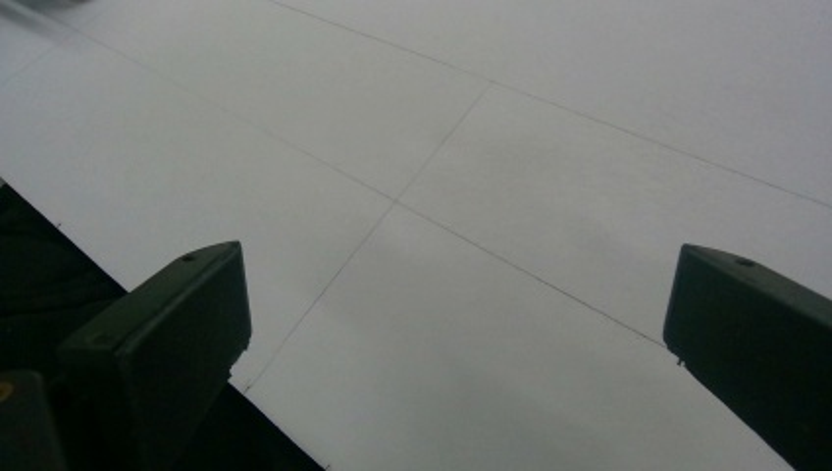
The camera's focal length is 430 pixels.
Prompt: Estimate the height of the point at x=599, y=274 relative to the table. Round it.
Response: 0 centimeters

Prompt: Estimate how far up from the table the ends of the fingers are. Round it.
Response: 7 centimeters

